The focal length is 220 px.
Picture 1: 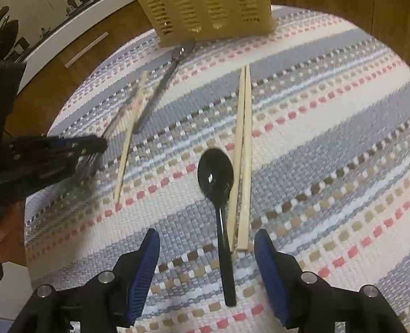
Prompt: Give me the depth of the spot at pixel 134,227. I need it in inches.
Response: 7.5

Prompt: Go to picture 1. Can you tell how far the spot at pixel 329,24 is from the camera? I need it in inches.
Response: 10.1

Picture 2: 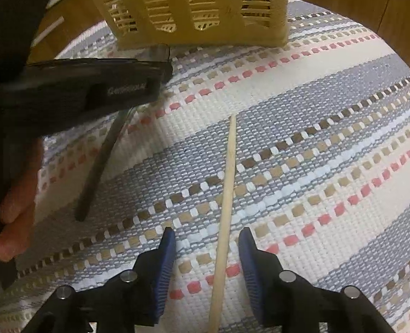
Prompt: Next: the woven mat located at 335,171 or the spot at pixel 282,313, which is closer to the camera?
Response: spot at pixel 282,313

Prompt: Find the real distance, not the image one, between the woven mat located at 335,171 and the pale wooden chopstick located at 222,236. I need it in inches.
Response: 3.4

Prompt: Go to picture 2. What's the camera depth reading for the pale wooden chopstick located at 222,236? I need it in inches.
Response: 5.1

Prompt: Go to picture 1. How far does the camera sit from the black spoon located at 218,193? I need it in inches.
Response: 6.8

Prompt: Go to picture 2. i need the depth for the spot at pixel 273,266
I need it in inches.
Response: 3.2

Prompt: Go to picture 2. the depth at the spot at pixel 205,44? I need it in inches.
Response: 7.7

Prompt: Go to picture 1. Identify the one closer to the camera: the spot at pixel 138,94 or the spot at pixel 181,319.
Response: spot at pixel 181,319

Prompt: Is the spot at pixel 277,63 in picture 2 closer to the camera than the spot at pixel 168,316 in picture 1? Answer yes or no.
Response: no

